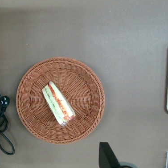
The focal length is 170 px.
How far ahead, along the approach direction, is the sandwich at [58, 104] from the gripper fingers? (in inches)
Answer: 14.1 inches.
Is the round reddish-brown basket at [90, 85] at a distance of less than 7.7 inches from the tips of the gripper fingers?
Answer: No.
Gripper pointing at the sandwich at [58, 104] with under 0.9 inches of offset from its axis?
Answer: No.
